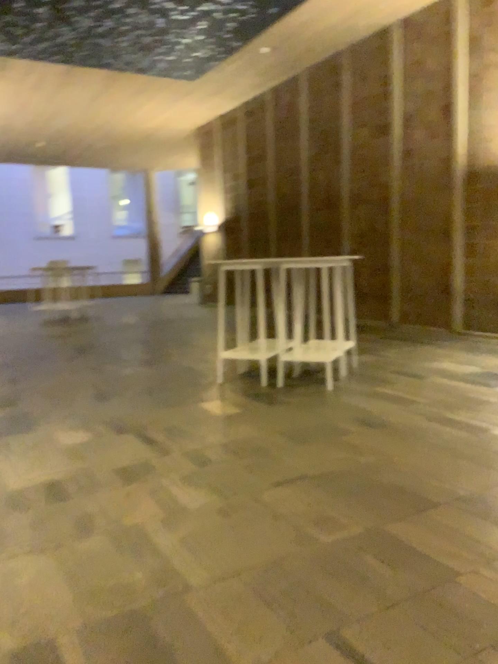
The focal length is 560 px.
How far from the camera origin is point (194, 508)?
2658 mm

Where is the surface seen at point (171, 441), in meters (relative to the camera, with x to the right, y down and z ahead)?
(-0.50, 0.76, 3.65)

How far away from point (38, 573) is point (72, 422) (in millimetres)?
2002

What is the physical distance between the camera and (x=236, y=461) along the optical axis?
3.25 meters

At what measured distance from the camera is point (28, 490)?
293 cm

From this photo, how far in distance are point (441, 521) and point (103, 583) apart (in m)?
1.44

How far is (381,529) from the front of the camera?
240cm

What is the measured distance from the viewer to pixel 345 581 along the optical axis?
202 centimetres

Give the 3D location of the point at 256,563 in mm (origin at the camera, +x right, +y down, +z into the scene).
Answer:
(34, 923, 2162)

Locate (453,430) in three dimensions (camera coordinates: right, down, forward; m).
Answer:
(1.37, 0.70, 3.70)

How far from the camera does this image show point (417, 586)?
6.51 ft

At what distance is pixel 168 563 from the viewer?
2.18m

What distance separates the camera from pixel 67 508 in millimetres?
2697

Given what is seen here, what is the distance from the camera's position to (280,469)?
3119 mm

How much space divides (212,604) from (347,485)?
3.83 feet

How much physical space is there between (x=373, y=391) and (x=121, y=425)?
7.03ft
